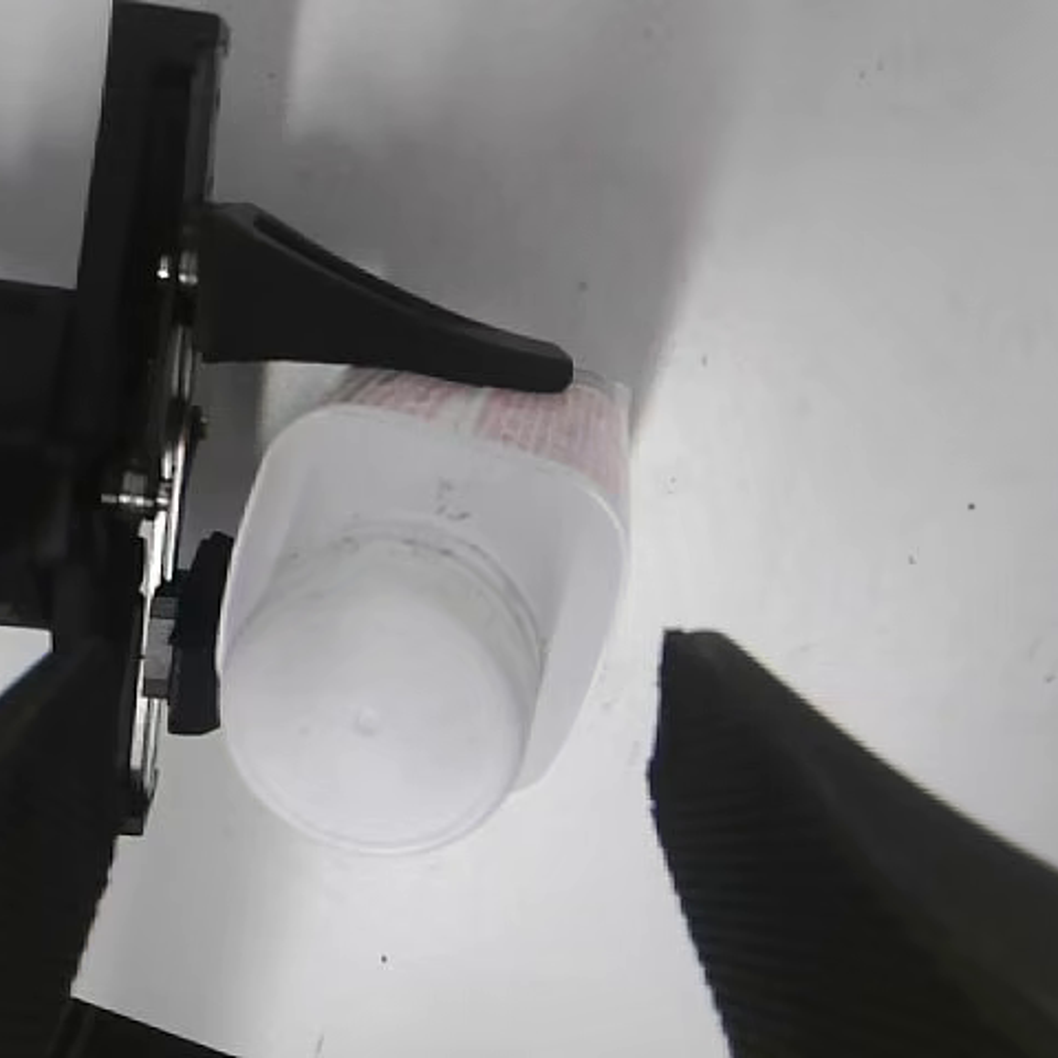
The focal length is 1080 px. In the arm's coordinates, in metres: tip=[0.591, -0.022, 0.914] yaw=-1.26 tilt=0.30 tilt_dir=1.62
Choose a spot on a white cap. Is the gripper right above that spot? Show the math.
White cap: pixel (382, 673)
Going straight down, the gripper lands at: (404, 685)
Gap right in the picture ≈ -0.003 m
Gap up in the picture ≈ 0.002 m
Picture right, in the arm's axes = (cos(yaw), sin(yaw)) = (cos(-1.26), sin(-1.26)) = (0.306, -0.952)
Picture up, in the arm's axes = (-sin(yaw), cos(yaw)) = (0.952, 0.306)
Move = gap right · picture right + gap up · picture up = -0.003 · (0.306, -0.952) + 0.002 · (0.952, 0.306) = (0.001, 0.003) m
New position = tip + move = (0.591, -0.022) + (0.001, 0.003) = (0.592, -0.019) m
Distance to move = √(0.001² + 0.003²) = 0.003 m
Lined up (within 0.02 m)? 0.003 < 0.02, so yes
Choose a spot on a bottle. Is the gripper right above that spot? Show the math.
Bottle: pixel (426, 578)
Going straight down, the gripper lands at: (404, 685)
Gap right in the picture ≈ 0.000 m
Gap up in the picture ≈ 0.010 m
Picture right, in the arm's axes = (cos(yaw), sin(yaw)) = (cos(-1.26), sin(-1.26)) = (0.306, -0.952)
Picture up, in the arm's axes = (-sin(yaw), cos(yaw)) = (0.952, 0.306)
Move = gap right · picture right + gap up · picture up = 0.000 · (0.306, -0.952) + 0.010 · (0.952, 0.306) = (0.010, 0.003) m
New position = tip + move = (0.591, -0.022) + (0.010, 0.003) = (0.601, -0.019) m
Distance to move = √(0.010² + 0.003²) = 0.010 m
Lined up (within 0.02 m)? 0.010 < 0.02, so yes
